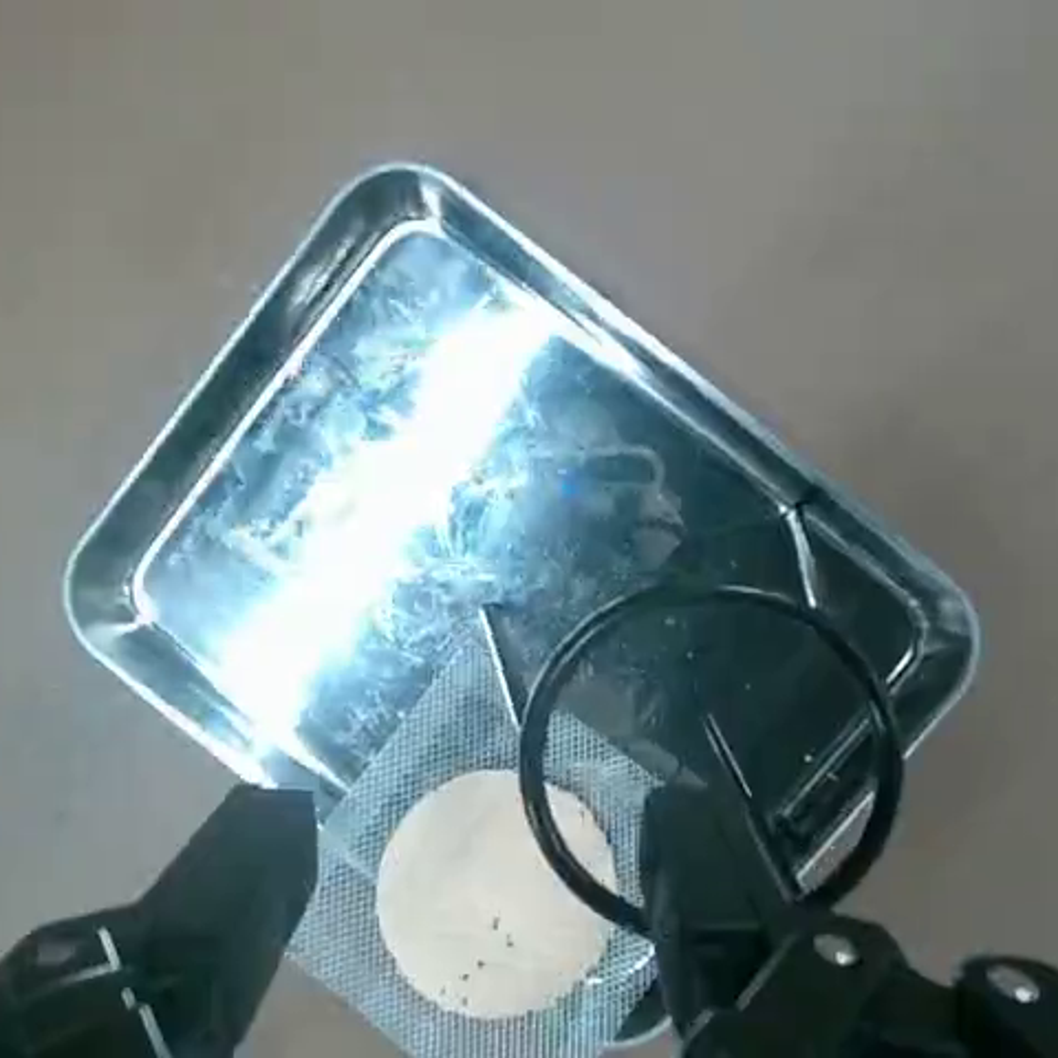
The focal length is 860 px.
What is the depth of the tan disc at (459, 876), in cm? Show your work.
Actual span ≈ 8.2 cm
Endpoints: (414, 804), (542, 1008)
Span in the image = √((542 - 414)² + (1008 - 804)²) = 241 px
Distance = focal length · actual span / span in the image = 860 · 8.2 / 241 = 29.3 cm
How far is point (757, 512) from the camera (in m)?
0.298
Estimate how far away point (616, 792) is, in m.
0.305
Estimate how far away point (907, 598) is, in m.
0.296
